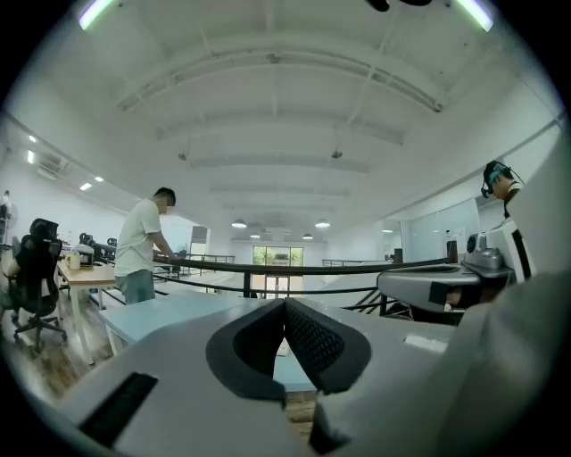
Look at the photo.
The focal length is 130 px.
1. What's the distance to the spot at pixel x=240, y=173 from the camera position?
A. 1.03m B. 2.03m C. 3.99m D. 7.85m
C
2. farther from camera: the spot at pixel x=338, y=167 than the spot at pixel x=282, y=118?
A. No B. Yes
B
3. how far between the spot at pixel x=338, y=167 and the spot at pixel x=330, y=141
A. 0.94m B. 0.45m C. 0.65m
A
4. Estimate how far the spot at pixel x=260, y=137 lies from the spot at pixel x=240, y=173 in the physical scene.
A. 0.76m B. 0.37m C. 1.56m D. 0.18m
C
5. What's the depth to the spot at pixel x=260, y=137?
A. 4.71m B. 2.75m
B
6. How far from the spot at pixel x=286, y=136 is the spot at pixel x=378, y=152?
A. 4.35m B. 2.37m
B
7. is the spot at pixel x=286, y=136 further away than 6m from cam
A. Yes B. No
B
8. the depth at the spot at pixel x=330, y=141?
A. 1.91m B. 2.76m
B
